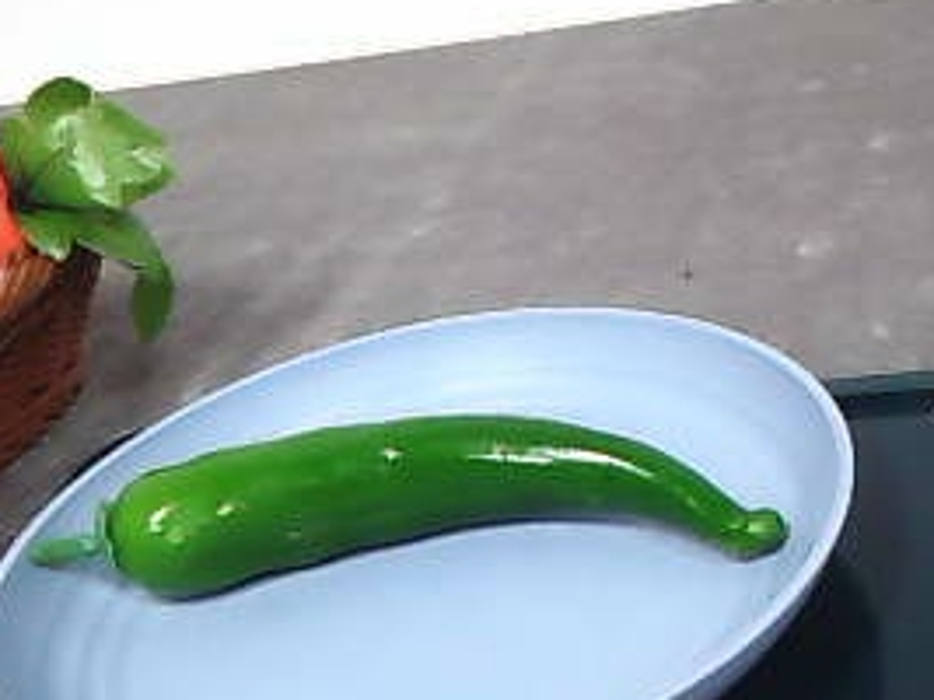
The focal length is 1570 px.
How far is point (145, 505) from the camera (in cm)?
37.4
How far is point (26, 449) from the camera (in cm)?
49.4
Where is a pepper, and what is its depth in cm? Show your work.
Location: (222, 519)
Edges: (100, 522), (704, 477)
Size in the image = sqrt((704 - 100)^2 + (522 - 477)^2) = 606 px
True size: about 14.3 cm
Distance from the camera = focal length * true size / size in the image = 1570 * 14.3 / 606 = 37.0 cm
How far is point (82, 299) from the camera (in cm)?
48.9
